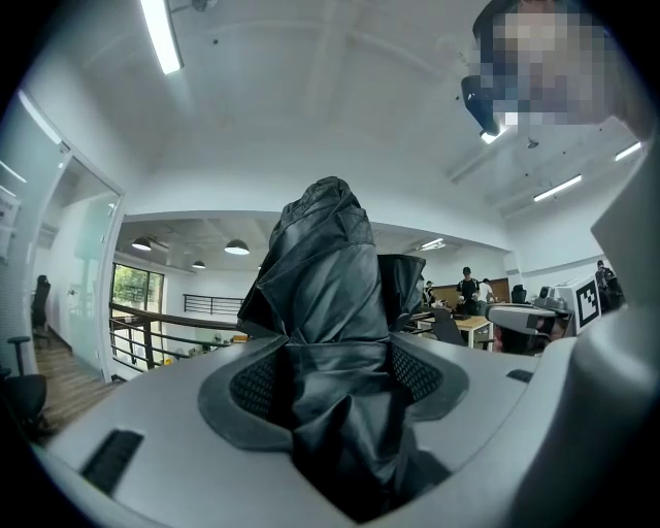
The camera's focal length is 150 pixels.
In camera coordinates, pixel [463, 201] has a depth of 2.56m.
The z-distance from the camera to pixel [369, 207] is 1.89m.
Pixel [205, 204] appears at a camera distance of 1.42m.
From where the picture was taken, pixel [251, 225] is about 4.82m away.
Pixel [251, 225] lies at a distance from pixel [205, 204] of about 3.67m.
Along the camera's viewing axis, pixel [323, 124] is 1.94m out.
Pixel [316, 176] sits 1.81m from the camera.
